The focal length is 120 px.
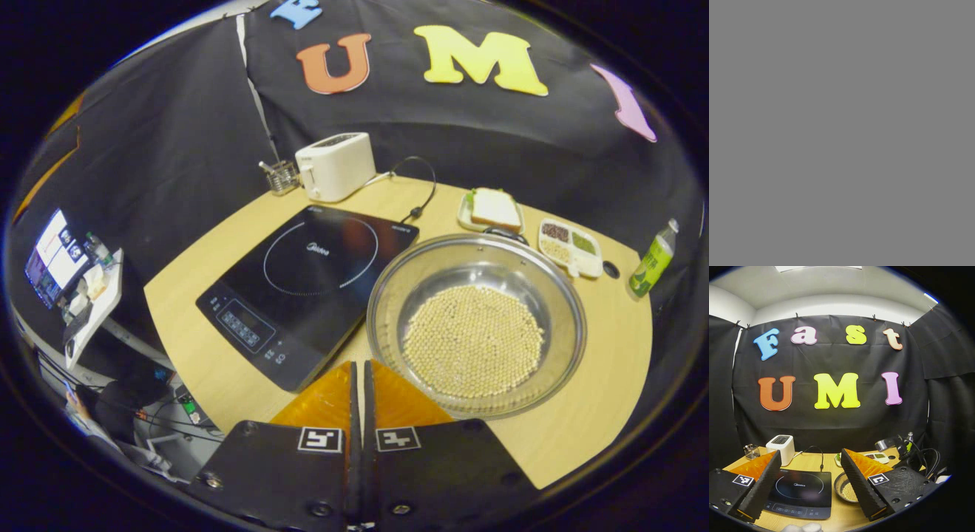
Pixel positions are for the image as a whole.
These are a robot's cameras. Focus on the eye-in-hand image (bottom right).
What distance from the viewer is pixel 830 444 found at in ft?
2.601

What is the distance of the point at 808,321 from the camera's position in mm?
845

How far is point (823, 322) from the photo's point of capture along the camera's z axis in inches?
34.09

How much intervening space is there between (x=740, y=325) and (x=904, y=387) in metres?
1.718

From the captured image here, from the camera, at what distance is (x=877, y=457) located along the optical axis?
0.615 meters

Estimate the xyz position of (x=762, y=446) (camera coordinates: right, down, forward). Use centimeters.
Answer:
(-59.9, 43.8, 69.7)

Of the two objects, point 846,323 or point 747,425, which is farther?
point 846,323

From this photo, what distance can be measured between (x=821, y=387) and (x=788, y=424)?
38.1 centimetres

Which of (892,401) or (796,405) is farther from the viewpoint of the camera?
(892,401)

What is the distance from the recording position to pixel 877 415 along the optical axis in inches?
33.76

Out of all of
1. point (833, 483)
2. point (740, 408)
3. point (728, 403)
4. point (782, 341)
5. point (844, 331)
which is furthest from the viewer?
point (844, 331)

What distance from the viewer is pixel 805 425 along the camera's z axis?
778 millimetres

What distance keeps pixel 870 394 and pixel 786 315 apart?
3.917ft

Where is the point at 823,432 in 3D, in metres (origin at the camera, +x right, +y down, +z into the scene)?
(-0.126, 0.267, 0.792)

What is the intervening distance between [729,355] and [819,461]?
113.0cm

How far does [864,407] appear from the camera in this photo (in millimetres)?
853

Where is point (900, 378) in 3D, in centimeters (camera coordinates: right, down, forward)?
(51.6, -19.0, 91.3)

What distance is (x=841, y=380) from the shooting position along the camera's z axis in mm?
845

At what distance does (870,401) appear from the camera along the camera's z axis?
0.862m

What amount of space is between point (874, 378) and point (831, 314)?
2.695 feet

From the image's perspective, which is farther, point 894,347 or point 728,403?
point 894,347

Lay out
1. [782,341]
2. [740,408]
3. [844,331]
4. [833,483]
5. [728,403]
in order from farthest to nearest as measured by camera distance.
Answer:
[844,331] → [782,341] → [740,408] → [728,403] → [833,483]

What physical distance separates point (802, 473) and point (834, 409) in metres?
0.520
